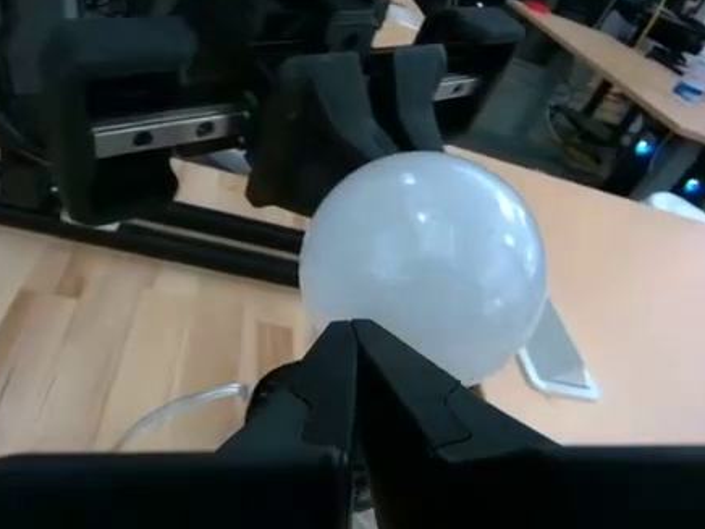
How far is the spot at pixel x=278, y=292 from me, looking through this camera?
(A) 51cm (B) 72cm (C) 25cm (D) 36cm
(A)
Tell me the distance from the camera to the globe at x=424, y=266.
(A) 12cm (B) 29cm (C) 19cm
(A)
Next: the spot at pixel x=401, y=80 or the spot at pixel x=269, y=227, which is closer to the camera?
(A) the spot at pixel x=269, y=227 (B) the spot at pixel x=401, y=80
(B)
Could you estimate how far the spot at pixel x=409, y=319 is from the camera?
(A) 39cm (B) 26cm (C) 18cm (D) 12cm
(D)
The spot at pixel x=629, y=12 is how far from the globe at x=424, y=266?
(A) 675cm (B) 411cm
(B)
Compute the depth of the spot at pixel x=629, y=12 in camera coordinates.
(A) 345cm (B) 185cm (C) 99cm
(A)
